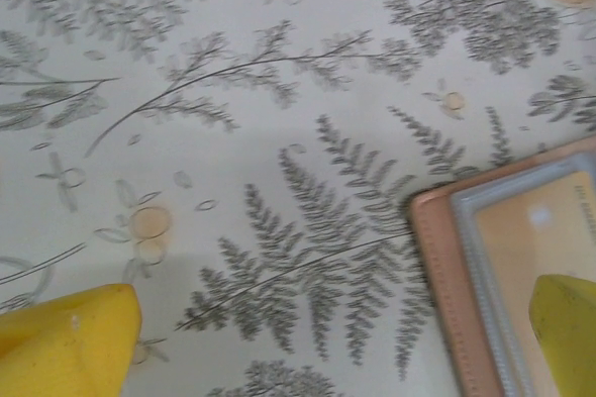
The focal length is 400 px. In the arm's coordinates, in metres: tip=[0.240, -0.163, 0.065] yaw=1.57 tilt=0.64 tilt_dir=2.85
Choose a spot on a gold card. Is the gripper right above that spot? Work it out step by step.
Gold card: at (549, 229)
Going straight down, the gripper lands at: (303, 271)
Error right in the image ≈ 0.094 m
Error up in the image ≈ 0.014 m
Image right, in the arm's axes = (cos(yaw), sin(yaw)) = (cos(1.57), sin(1.57)) = (0.001, 1.000)
Image up, in the arm's axes = (-sin(yaw), cos(yaw)) = (-1.000, 0.001)
Move = error right × image right + error up × image up = 0.094 × (0.001, 1.000) + 0.014 × (-1.000, 0.001) = (-0.014, 0.094) m
Goal = tip + move = (0.240, -0.163) + (-0.014, 0.094) = (0.226, -0.069) m
Distance to move = √((-0.014)² + 0.094²) = 0.095 m
Lined up (within 0.02 m)? 0.095 ≥ 0.02, so no
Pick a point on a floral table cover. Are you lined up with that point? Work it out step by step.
Floral table cover: at (234, 89)
Going straight down, the gripper lands at: (303, 271)
Error right in the image ≈ -0.027 m
Error up in the image ≈ 0.068 m
Image right, in the arm's axes = (cos(yaw), sin(yaw)) = (cos(1.57), sin(1.57)) = (0.001, 1.000)
Image up, in the arm's axes = (-sin(yaw), cos(yaw)) = (-1.000, 0.001)
Move = error right × image right + error up × image up = -0.027 × (0.001, 1.000) + 0.068 × (-1.000, 0.001) = (-0.068, -0.027) m
Goal = tip + move = (0.240, -0.163) + (-0.068, -0.027) = (0.172, -0.190) m
Distance to move = √((-0.068)² + (-0.027)²) = 0.073 m
Lined up (within 0.02 m)? 0.073 ≥ 0.02, so no
